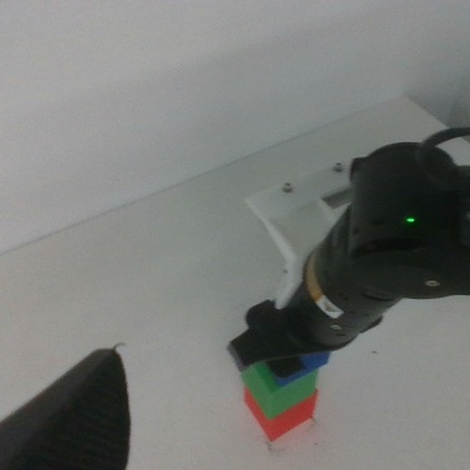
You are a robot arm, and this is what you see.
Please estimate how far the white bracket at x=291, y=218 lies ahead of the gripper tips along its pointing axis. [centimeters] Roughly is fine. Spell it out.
twenty-eight centimetres
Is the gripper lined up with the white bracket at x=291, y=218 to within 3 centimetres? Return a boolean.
false
